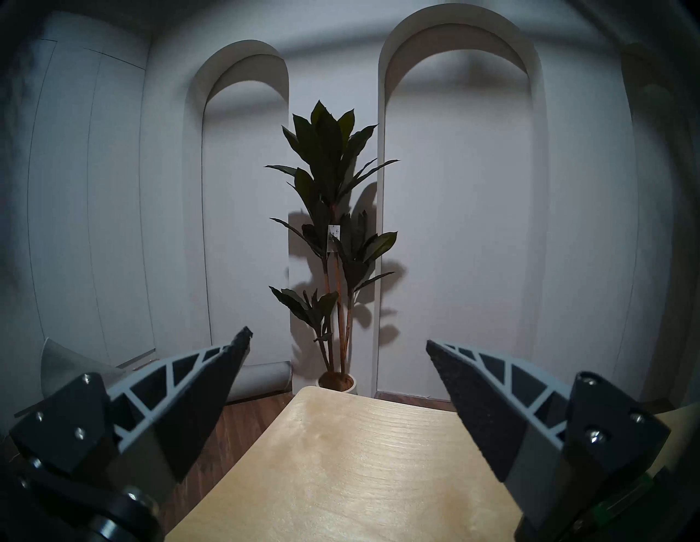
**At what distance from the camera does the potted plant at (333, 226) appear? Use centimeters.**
roughly 122.1 cm

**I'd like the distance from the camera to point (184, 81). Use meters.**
roughly 1.500 m

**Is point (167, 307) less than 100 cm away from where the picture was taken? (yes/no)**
no

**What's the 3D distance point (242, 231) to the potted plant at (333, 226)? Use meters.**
roughly 0.827 m

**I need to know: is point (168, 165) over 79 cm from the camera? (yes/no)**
yes

